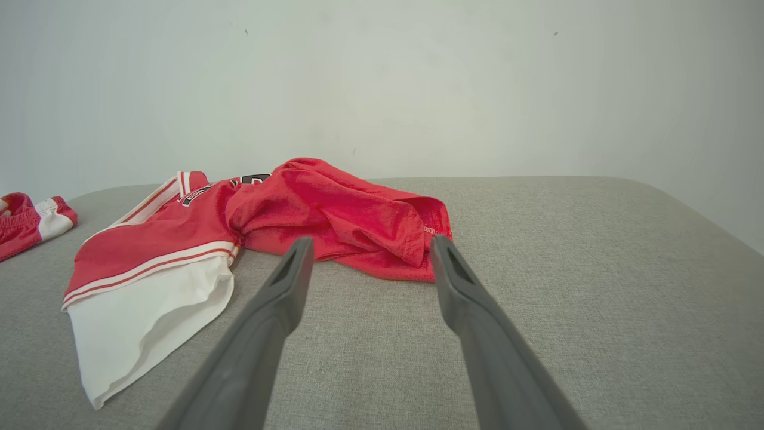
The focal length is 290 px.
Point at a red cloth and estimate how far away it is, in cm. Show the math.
Location: (370, 223)
Edges: (89, 239), (447, 214)
Size in pixels = √((447 - 89)² + (239 - 214)²) = 359 px
Actual size ≈ 35.0 cm
Distance = focal length · actual size / size in pixels = 290 · 35.0 / 359 = 28.3 cm
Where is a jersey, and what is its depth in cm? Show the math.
Location: (150, 288)
Edges: (70, 316), (400, 191)
Size in pixels = √((400 - 70)² + (316 - 191)²) = 353 px
Actual size ≈ 31.7 cm
Distance = focal length · actual size / size in pixels = 290 · 31.7 / 353 = 26.0 cm
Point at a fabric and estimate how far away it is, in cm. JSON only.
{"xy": [624, 282], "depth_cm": 24.2}
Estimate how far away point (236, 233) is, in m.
0.29
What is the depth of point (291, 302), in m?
0.08
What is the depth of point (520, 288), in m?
0.24
